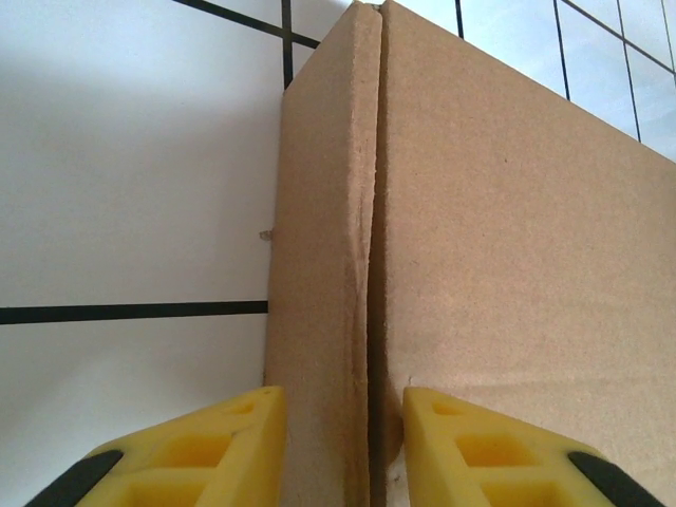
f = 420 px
(1) The surface at column 71, row 230 or the surface at column 100, row 465, which one's closer?
Solution: surface at column 100, row 465
(2) From where this photo was taken, how far away is the surface at column 155, row 85 (millimeters)?
Solution: 126
(3) From the camera's point of view, which is nearer: the surface at column 405, row 117 or the surface at column 163, row 23?
Solution: surface at column 405, row 117
(4) Pick the farther one: the surface at column 560, row 447 or the surface at column 120, row 268.
Solution: surface at column 120, row 268
(5) Please determine how far apart the surface at column 405, row 117 and the surface at column 560, row 447 are. Use millimeters.
Solution: 78
